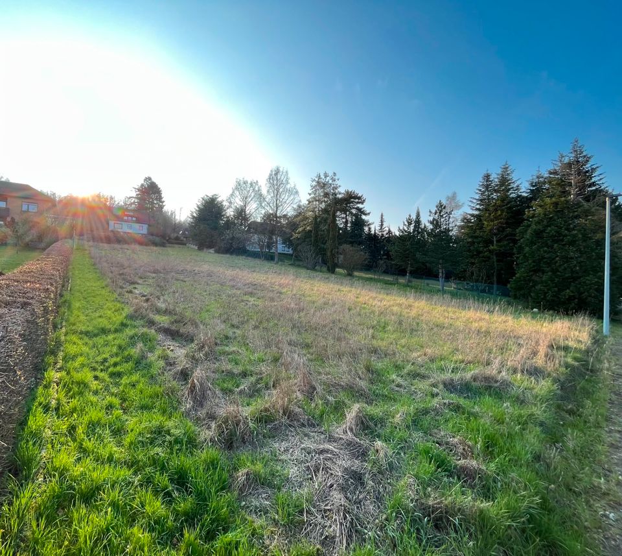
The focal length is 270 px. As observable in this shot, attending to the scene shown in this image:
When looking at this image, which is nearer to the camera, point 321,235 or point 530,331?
point 530,331

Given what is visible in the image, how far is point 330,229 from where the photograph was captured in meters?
29.4

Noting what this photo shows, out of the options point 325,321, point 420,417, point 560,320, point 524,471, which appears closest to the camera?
point 524,471

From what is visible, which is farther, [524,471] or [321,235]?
[321,235]

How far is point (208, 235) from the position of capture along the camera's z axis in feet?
136

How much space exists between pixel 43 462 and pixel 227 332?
4046 millimetres

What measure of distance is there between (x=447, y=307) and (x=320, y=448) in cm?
1155

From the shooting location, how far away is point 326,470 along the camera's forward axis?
8.09 feet

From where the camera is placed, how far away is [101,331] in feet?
18.6

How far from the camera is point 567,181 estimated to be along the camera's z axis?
63.3 ft

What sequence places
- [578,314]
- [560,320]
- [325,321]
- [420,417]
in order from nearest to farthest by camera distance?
[420,417]
[325,321]
[560,320]
[578,314]

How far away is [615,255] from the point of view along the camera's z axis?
1508cm

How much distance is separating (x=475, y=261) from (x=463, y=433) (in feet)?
86.5

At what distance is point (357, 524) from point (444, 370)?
3657 millimetres

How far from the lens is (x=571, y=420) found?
150 inches

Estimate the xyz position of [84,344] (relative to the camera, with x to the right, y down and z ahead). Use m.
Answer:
(-4.19, 1.23, 4.92)

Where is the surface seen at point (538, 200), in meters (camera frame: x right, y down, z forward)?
(17.03, -5.78, 19.97)

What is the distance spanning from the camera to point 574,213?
1612cm

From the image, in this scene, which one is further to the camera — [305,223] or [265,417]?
[305,223]

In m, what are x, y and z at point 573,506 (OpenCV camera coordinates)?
(2.32, 2.02, 2.36)

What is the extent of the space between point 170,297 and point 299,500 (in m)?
8.74

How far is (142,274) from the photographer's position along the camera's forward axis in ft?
46.0

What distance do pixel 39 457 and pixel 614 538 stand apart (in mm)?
4830
